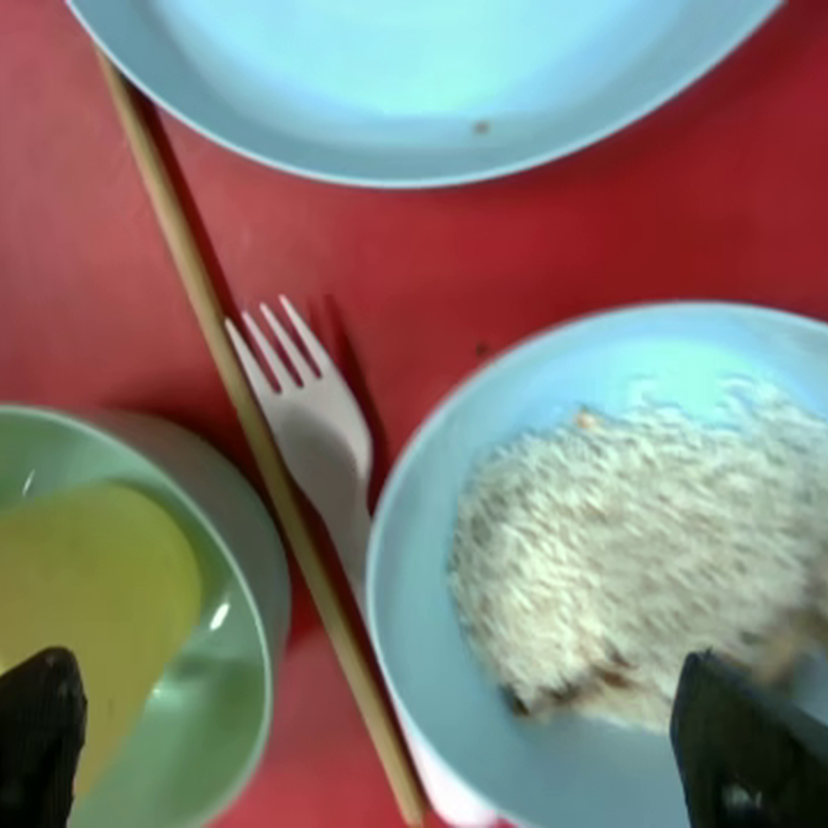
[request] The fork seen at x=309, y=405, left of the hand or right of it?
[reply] left
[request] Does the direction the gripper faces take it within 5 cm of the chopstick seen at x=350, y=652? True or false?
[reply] false
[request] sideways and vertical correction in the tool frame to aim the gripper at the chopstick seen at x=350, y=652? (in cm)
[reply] left by 0.8 cm and down by 7.7 cm
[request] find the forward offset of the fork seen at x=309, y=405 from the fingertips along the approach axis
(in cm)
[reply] 11.0 cm
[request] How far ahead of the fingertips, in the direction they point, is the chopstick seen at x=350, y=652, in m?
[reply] 0.091 m
